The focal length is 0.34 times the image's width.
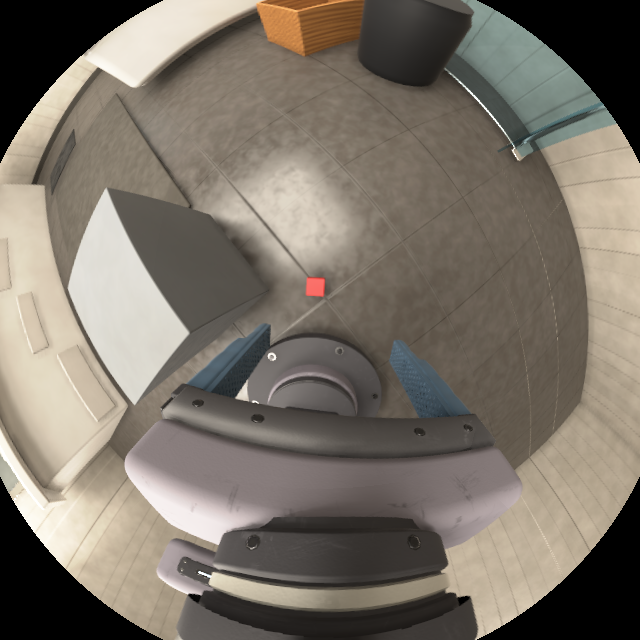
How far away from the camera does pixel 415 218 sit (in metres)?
0.57

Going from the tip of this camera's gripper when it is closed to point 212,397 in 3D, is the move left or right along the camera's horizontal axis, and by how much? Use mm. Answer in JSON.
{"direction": "left", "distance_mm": 53}

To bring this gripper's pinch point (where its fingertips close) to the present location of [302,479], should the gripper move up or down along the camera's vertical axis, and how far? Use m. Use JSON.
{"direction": "down", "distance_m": 0.018}

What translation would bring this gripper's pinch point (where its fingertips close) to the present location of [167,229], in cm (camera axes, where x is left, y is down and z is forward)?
(31.8, -20.5, 12.2)

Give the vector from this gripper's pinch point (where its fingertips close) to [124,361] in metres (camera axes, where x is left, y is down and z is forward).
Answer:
(0.378, 0.055, 0.072)

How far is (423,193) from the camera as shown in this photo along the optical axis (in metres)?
0.55

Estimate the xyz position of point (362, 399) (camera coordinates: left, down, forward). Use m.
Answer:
(-0.147, 0.275, 0.698)

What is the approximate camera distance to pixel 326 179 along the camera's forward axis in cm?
55.6

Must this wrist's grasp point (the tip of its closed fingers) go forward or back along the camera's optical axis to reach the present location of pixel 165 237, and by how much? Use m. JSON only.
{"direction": "forward", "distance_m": 0.104}

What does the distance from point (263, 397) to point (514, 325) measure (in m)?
1.06

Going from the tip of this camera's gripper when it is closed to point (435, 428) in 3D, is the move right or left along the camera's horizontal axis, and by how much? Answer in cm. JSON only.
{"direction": "right", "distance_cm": 3.3}

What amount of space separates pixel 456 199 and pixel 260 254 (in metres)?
0.68

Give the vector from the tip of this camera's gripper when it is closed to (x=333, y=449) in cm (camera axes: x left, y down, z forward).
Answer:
(0.7, 1.6, -14.9)

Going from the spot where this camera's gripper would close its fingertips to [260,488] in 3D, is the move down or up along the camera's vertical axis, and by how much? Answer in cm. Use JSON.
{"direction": "down", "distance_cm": 1.8}

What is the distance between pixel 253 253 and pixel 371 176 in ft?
1.45

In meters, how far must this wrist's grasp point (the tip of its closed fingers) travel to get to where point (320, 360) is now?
0.47

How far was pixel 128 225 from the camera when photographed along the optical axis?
0.23 metres

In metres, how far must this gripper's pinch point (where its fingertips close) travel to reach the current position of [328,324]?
0.47

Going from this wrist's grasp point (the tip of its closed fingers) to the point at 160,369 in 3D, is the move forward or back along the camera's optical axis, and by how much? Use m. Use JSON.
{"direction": "forward", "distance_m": 0.069}

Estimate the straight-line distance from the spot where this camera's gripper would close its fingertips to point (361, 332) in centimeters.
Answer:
49.0
